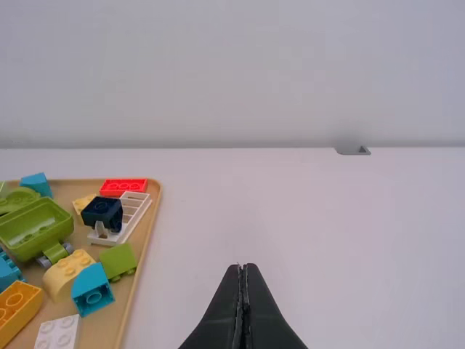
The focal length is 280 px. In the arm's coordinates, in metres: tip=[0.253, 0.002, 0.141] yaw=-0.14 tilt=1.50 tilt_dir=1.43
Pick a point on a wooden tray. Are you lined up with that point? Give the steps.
Wooden tray: pixel (102, 329)
Spot straight below the gripper: below the picture
Offset right in the picture: about -0.125 m
Offset up in the picture: about 0.089 m
Picture right, in the arm's axes = (cos(yaw), sin(yaw)) = (cos(-0.14), sin(-0.14)) = (0.990, -0.140)
Picture up, in the arm's axes = (-sin(yaw), cos(yaw)) = (0.140, 0.990)
Move = offset right * picture right + offset up * picture up = -0.125 * (0.990, -0.140) + 0.089 * (0.140, 0.990) = (-0.111, 0.106) m
Goal = tip + move = (0.253, 0.002) + (-0.111, 0.106) = (0.142, 0.108) m
Distance to move = sqrt((-0.111)^2 + 0.106^2) = 0.153 m
Lined up (within 0.02 m)? 0.153 >= 0.02, so no
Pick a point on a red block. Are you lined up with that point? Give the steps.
Red block: pixel (115, 187)
Spot straight below the gripper: below the picture
Offset right in the picture: about -0.188 m
Offset up in the picture: about 0.303 m
Picture right, in the arm's axes = (cos(yaw), sin(yaw)) = (cos(-0.14), sin(-0.14)) = (0.990, -0.140)
Picture up, in the arm's axes = (-sin(yaw), cos(yaw)) = (0.140, 0.990)
Move = offset right * picture right + offset up * picture up = -0.188 * (0.990, -0.140) + 0.303 * (0.140, 0.990) = (-0.144, 0.326) m
Goal = tip + move = (0.253, 0.002) + (-0.144, 0.326) = (0.109, 0.328) m
Distance to move = sqrt((-0.144)^2 + 0.326^2) = 0.356 m
Lined up (within 0.02 m)? 0.356 >= 0.02, so no
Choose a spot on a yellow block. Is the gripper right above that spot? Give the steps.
Yellow block: pixel (22, 299)
Spot straight below the gripper: below the picture
Offset right in the picture: about -0.197 m
Offset up in the picture: about 0.102 m
Picture right, in the arm's axes = (cos(yaw), sin(yaw)) = (cos(-0.14), sin(-0.14)) = (0.990, -0.140)
Picture up, in the arm's axes = (-sin(yaw), cos(yaw)) = (0.140, 0.990)
Move = offset right * picture right + offset up * picture up = -0.197 * (0.990, -0.140) + 0.102 * (0.140, 0.990) = (-0.181, 0.129) m
Goal = tip + move = (0.253, 0.002) + (-0.181, 0.129) = (0.072, 0.131) m
Distance to move = sqrt((-0.181)^2 + 0.129^2) = 0.222 m
Lined up (within 0.02 m)? 0.222 >= 0.02, so no
